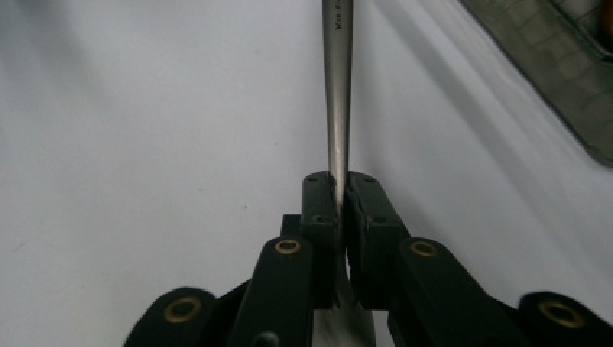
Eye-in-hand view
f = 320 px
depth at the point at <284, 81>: 6in
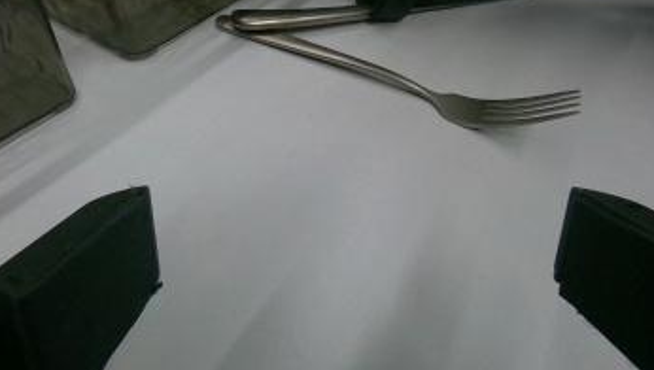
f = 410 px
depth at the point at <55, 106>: 7in
